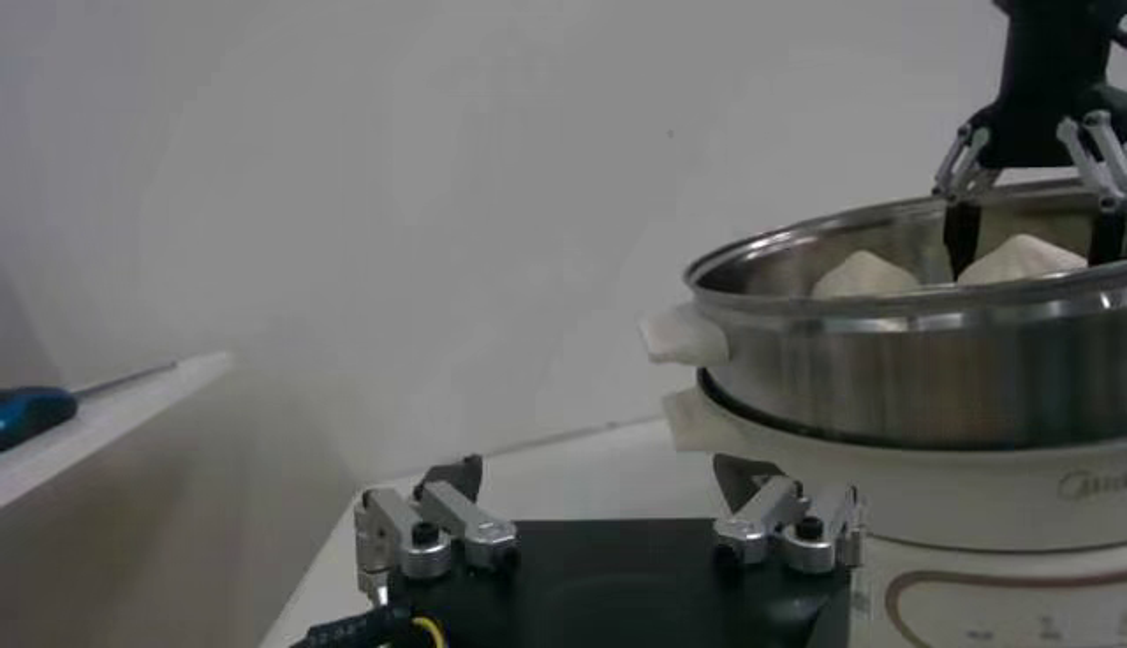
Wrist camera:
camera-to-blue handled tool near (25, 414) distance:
16 in
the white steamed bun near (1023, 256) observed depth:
14 in
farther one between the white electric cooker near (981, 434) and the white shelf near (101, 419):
The white shelf
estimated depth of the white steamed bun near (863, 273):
16 in
